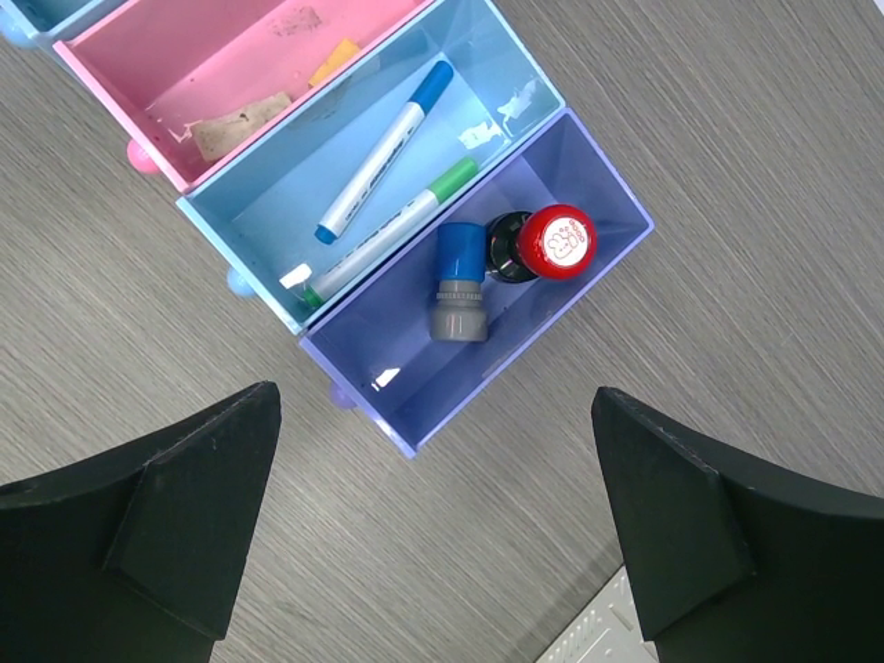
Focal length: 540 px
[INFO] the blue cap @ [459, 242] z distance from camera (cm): 29.1
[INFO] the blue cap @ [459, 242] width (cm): 2.6
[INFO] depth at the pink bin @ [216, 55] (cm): 28.8
